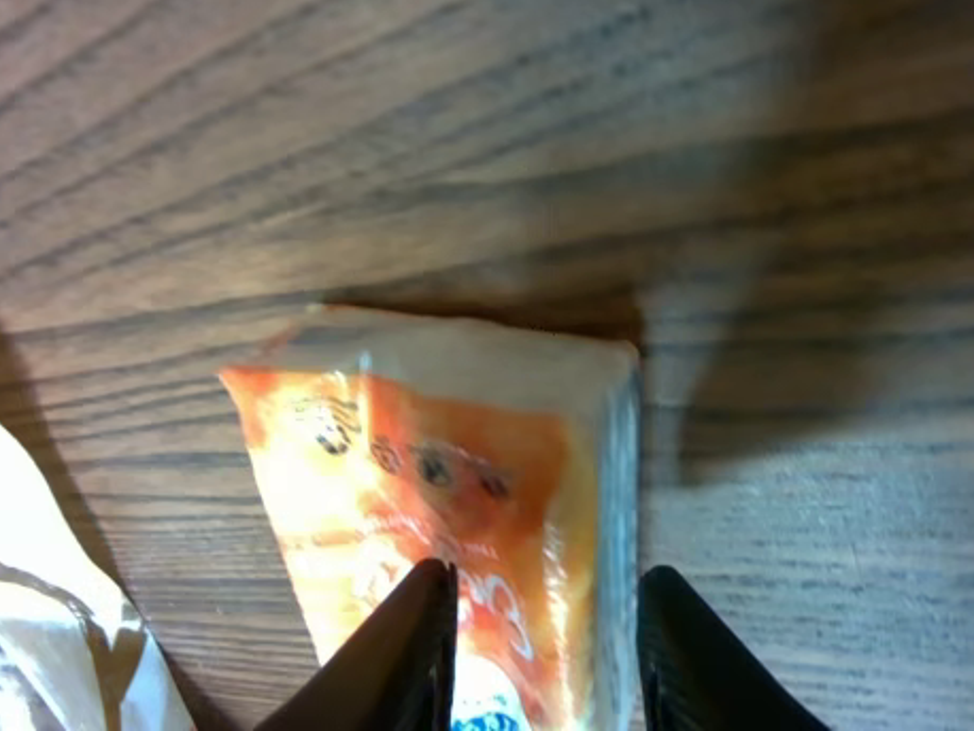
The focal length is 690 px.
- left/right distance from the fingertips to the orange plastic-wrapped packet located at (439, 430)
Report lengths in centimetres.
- Left 1.4 centimetres
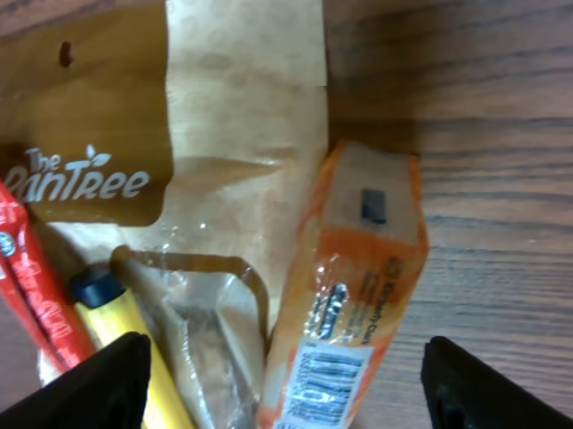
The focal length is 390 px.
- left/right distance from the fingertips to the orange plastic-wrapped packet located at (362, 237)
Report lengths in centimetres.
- Right 1.4 centimetres
